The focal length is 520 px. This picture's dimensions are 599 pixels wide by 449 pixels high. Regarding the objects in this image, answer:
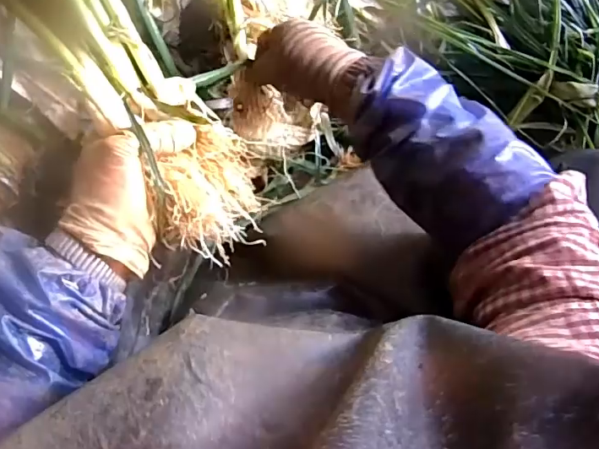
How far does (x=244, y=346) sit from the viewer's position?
0.274m

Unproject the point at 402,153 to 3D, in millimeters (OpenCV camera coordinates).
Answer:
(85, -54, 412)

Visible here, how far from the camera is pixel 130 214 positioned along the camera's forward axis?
327 mm

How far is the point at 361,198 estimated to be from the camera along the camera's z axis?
0.589 m

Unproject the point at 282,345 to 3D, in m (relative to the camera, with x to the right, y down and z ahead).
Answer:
(-0.007, 0.068, 0.286)

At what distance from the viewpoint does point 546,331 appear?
258 mm

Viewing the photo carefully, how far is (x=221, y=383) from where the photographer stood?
9.79 inches

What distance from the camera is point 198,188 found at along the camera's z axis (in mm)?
356

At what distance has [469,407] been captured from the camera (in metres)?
0.212

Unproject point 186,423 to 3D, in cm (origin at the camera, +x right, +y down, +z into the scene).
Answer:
(-4.7, 9.2, 22.2)

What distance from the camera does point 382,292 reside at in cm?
43.9

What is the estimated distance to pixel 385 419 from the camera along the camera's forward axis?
198 millimetres
